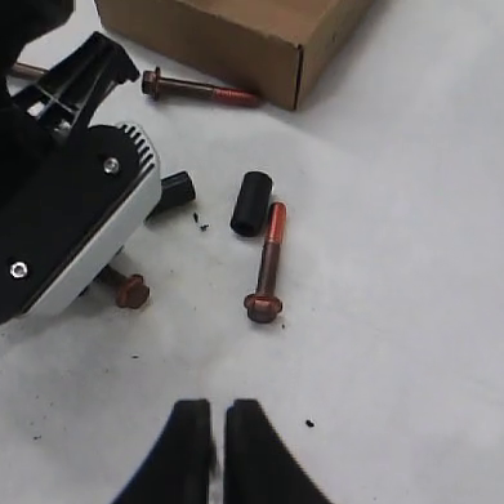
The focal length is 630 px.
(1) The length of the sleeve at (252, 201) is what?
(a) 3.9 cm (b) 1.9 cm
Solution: (a)
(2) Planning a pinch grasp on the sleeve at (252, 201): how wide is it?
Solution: 1.9 cm
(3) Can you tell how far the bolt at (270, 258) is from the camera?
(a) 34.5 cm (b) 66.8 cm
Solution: (a)
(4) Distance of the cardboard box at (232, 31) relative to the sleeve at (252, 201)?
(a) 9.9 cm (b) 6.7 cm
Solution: (a)
